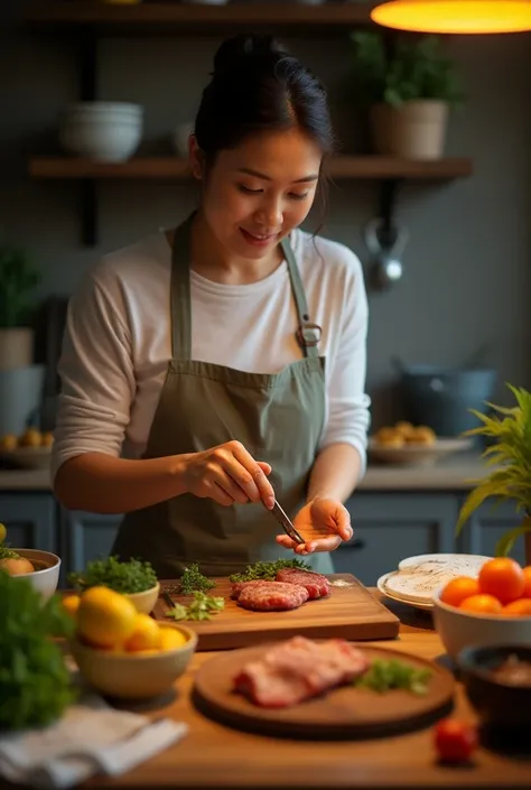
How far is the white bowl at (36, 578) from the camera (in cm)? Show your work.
Edge pixels: (44, 551), (44, 598)
Real size: about 4.8 cm
Apparent size = 598 - 551 = 47 px
Focal length: about 1810 px
Depth = focal length * real size / apparent size = 1810 * 4.8 / 47 = 184.9 cm
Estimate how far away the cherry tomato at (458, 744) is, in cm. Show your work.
Edge pixels: (455, 719), (455, 765)
Real size: about 3.9 cm
Apparent size = 765 - 719 = 46 px
Depth = focal length * real size / apparent size = 1810 * 3.9 / 46 = 153.5 cm
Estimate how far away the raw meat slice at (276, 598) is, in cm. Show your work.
Edge pixels: (236, 596), (308, 596)
Real size: about 7.6 cm
Apparent size = 308 - 236 = 72 px
Depth = focal length * real size / apparent size = 1810 * 7.6 / 72 = 191.1 cm
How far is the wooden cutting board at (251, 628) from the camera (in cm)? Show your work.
Edge pixels: (179, 622), (390, 611)
Real size: about 21.7 cm
Apparent size = sqrt((390 - 179)^2 + (622 - 611)^2) = 211 px
Depth = focal length * real size / apparent size = 1810 * 21.7 / 211 = 186.1 cm
